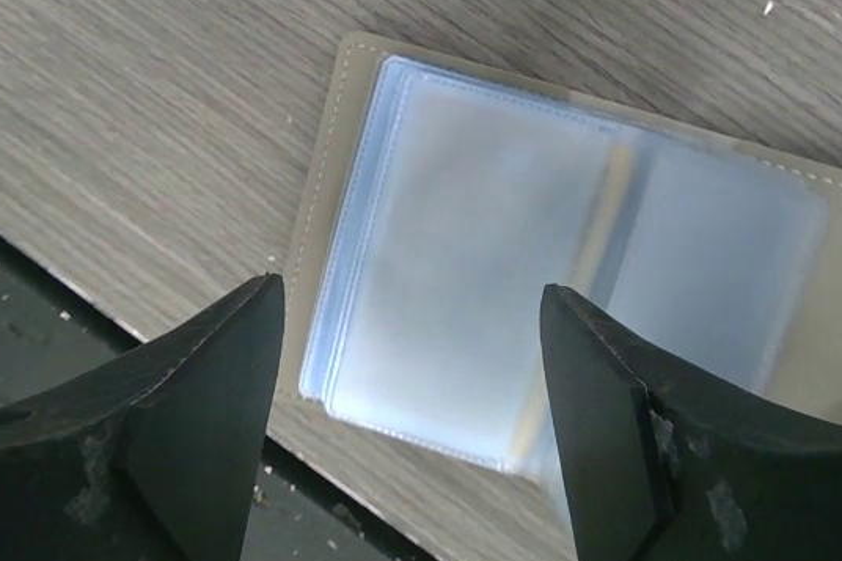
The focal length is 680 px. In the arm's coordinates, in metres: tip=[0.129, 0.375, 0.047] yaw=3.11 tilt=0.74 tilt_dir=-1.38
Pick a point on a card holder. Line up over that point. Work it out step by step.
Card holder: at (514, 195)
Spot straight below the gripper: (426, 272)
Gap right in the image ≈ 0.021 m
Gap up in the image ≈ 0.021 m
Image right, in the arm's axes = (cos(yaw), sin(yaw)) = (cos(3.11), sin(3.11)) = (-1.000, 0.032)
Image up, in the arm's axes = (-sin(yaw), cos(yaw)) = (-0.032, -1.000)
Move = gap right × image right + gap up × image up = 0.021 × (-1.000, 0.032) + 0.021 × (-0.032, -1.000) = (-0.022, -0.020) m
Target = tip + move = (0.129, 0.375) + (-0.022, -0.020) = (0.107, 0.355) m
Length of the move = √((-0.022)² + (-0.020)²) = 0.030 m
Lined up already (within 0.02 m)? 0.030 ≥ 0.02, so no
